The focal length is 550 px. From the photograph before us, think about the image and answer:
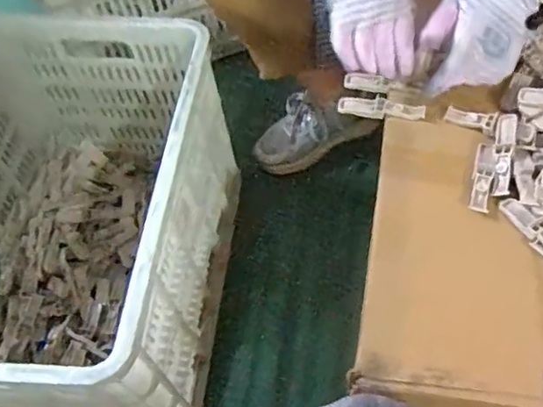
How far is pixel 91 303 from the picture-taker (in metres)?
0.93

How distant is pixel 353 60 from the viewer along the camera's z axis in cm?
61.8

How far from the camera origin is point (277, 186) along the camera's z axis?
41.69 inches

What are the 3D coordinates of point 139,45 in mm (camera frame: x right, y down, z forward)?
(-183, -221, 885)

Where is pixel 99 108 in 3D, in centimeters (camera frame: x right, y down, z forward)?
(-27.8, -14.8, 101.0)

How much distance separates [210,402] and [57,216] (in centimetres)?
41.2

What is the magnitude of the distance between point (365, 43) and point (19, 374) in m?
0.48

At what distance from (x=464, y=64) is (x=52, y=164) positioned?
74.8 cm

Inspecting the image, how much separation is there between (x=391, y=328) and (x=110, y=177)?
70.0 centimetres

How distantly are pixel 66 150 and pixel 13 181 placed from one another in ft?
0.40

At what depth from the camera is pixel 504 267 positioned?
1.666 ft

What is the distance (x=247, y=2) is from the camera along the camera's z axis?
85.0 centimetres

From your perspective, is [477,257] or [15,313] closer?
[477,257]

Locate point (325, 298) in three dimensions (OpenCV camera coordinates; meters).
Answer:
(0.097, 0.168, 0.936)

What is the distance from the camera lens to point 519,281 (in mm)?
499

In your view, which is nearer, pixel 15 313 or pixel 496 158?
pixel 496 158

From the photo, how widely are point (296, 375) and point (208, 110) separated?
428 mm

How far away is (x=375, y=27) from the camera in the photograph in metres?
0.59

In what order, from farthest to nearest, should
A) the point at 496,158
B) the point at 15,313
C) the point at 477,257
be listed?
the point at 15,313, the point at 496,158, the point at 477,257

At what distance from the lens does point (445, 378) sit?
1.482 ft

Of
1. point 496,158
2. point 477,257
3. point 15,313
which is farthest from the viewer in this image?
point 15,313

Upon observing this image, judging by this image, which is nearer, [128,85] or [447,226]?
[447,226]

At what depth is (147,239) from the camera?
2.049 ft
